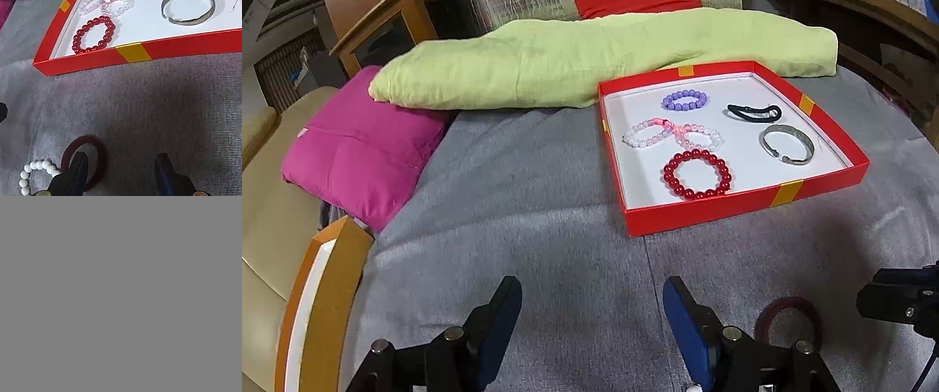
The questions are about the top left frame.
> I'd like the distance from the camera to pixel column 187, row 14.
7.8 inches
> When you look at this picture and think about how far things are from the camera, which would you say is nearer, pixel column 241, row 47 or pixel column 241, row 155?
pixel column 241, row 155
> How far does pixel column 78, row 20 lie from the point of view of this shot?
11.5 inches
> Straight-line distance, pixel column 142, row 46 to pixel column 78, row 20?
6.4 inches
